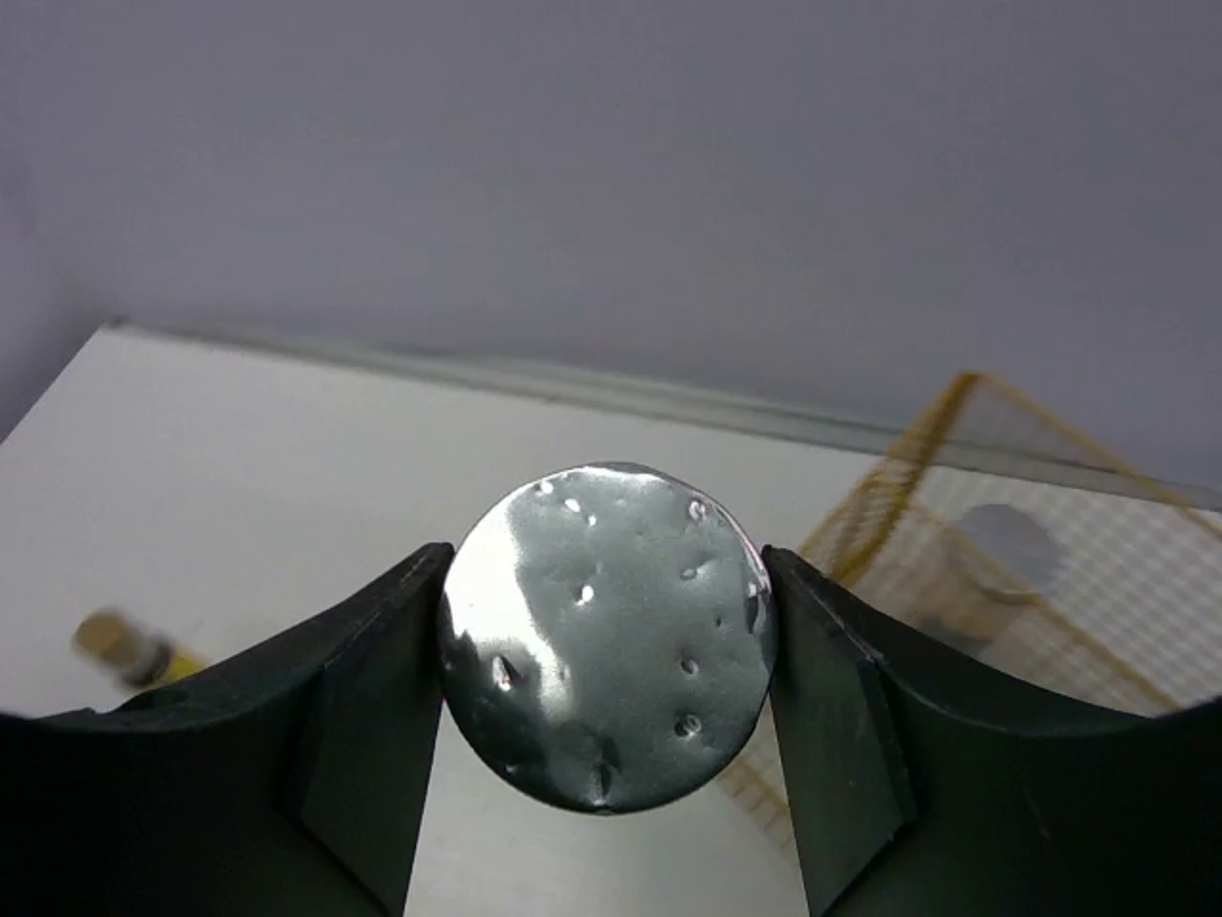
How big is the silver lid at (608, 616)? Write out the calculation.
Actual span ~ 5.4 cm
Edges: (608, 465), (608, 810)
Apparent span = 810 - 465 = 345 px
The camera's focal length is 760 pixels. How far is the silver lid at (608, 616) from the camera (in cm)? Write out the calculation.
Distance from the camera = focal length * actual span / apparent span = 760 * 5.4 / 345 = 11.9 cm
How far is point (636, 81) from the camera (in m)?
0.490
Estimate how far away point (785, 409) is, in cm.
71.0
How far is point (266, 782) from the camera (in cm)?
6.9
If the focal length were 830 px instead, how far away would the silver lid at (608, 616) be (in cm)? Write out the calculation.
Distance from the camera = focal length * actual span / apparent span = 830 * 5.4 / 345 = 13.0 cm
